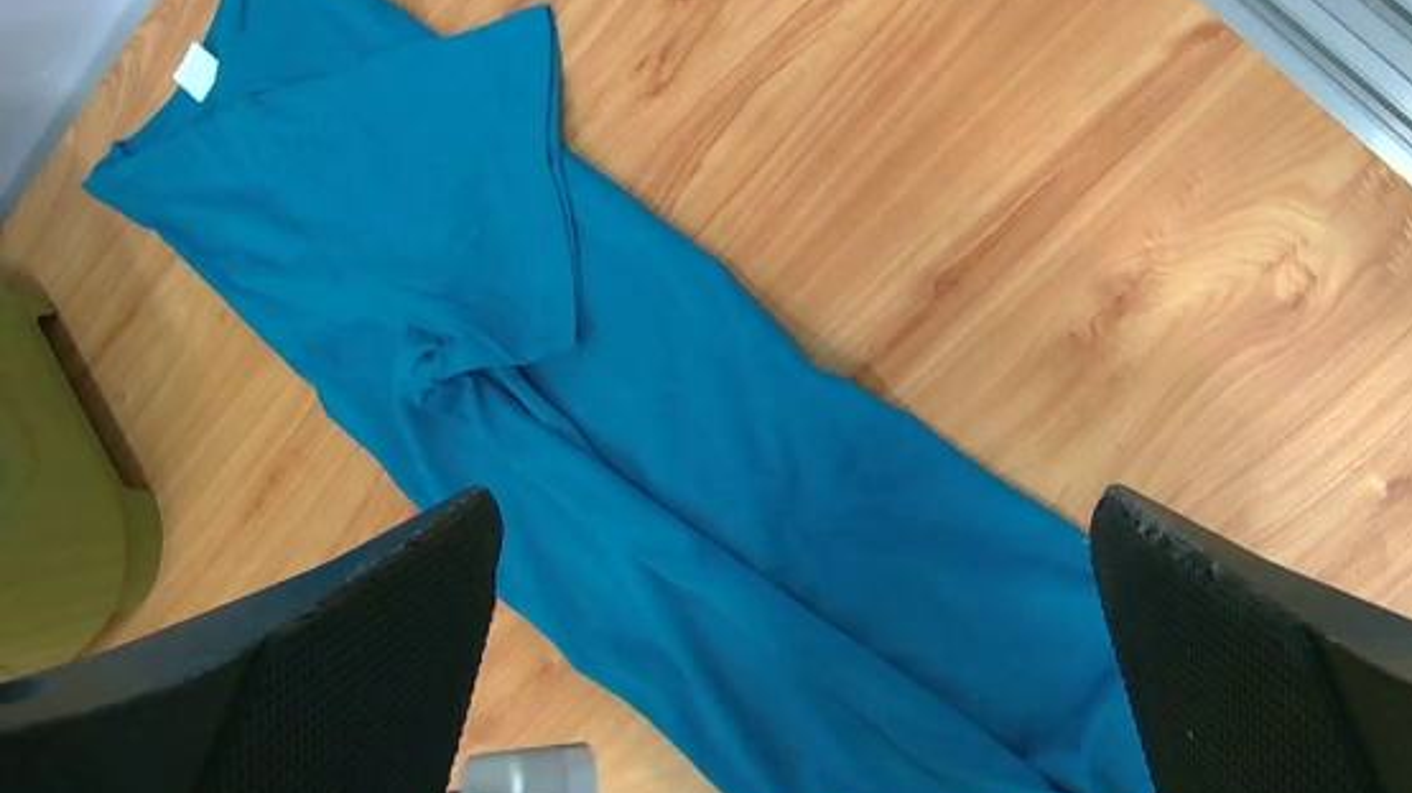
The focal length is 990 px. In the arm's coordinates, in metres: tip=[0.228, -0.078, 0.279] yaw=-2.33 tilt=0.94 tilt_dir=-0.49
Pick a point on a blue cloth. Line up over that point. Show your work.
Blue cloth: pixel (834, 608)
Going straight down, the gripper lands at: (1026, 438)
Error right in the picture ≈ -0.078 m
Error up in the picture ≈ -0.072 m
Picture right, in the arm's axes = (cos(yaw), sin(yaw)) = (cos(-2.33), sin(-2.33)) = (-0.688, -0.725)
Picture up, in the arm's axes = (-sin(yaw), cos(yaw)) = (0.725, -0.688)
Move = error right * picture right + error up * picture up = -0.078 * (-0.688, -0.725) + (-0.072) * (0.725, -0.688) = (0.001, 0.106) m
Goal = tip + move = (0.228, -0.078) + (0.001, 0.106) = (0.229, 0.028) m
Length of the move = sqrt(0.001^2 + 0.106^2) = 0.106 m
Lined up to begin with (within 0.02 m)? 0.106 >= 0.02, so no
